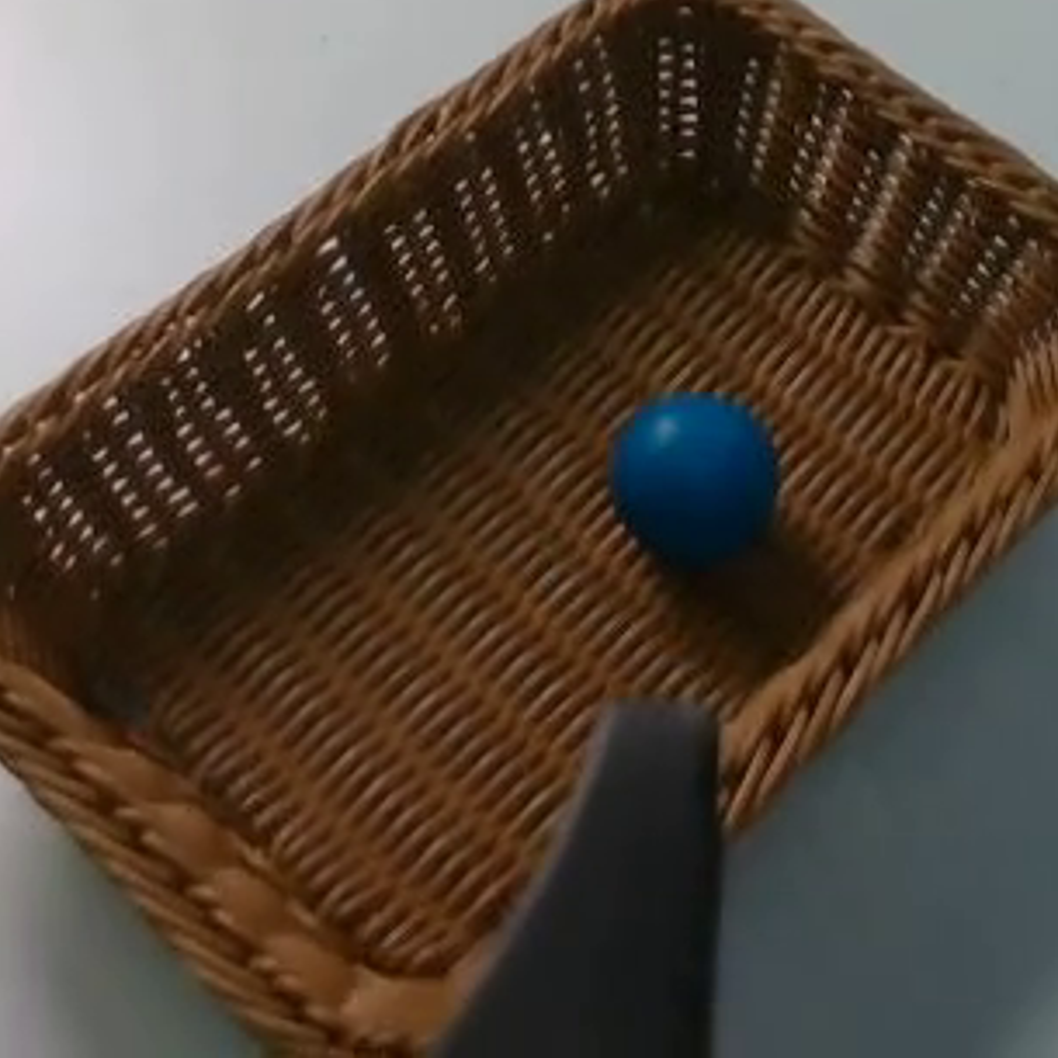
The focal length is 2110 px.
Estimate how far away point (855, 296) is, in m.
0.614
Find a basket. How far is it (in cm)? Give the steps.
Location: (535, 504)
Opposite edges: (80, 837), (1016, 149)
Size in pixels = √((1016 − 80)² + (837 − 149)²) = 1162 px
Actual size ≈ 29.8 cm
Depth = focal length × actual size / size in pixels = 2110 × 29.8 / 1162 = 54.1 cm
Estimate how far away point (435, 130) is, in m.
0.574
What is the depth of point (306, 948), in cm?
44.6
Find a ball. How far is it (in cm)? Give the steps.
Location: (698, 476)
Opposite edges: (695, 393), (695, 570)
Size in pixels = 570 − 393 = 177 px
Actual size ≈ 4.5 cm
Depth = focal length × actual size / size in pixels = 2110 × 4.5 / 177 = 53.6 cm
